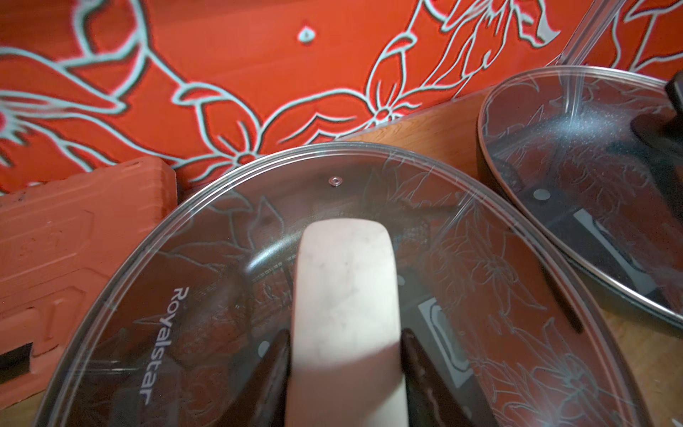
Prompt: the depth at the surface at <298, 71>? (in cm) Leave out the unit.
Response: 30.3

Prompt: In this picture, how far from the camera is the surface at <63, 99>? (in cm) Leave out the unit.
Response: 22.5

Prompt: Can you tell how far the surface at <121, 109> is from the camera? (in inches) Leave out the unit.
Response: 9.8

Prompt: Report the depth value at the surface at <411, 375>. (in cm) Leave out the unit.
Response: 7.7

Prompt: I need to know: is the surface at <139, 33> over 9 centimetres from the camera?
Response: yes

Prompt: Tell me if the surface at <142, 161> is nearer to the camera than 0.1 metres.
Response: no

